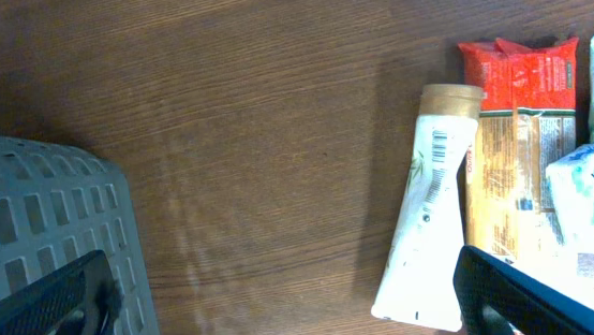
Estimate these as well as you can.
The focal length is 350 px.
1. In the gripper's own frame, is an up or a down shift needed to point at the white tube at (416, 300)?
Down
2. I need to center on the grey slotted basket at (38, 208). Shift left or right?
Left
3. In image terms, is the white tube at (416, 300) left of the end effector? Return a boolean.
False
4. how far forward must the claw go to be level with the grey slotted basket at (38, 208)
10.8 cm
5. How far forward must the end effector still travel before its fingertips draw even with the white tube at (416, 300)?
14.6 cm
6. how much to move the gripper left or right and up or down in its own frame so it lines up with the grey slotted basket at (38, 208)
Left 15.7 cm; down 6.1 cm
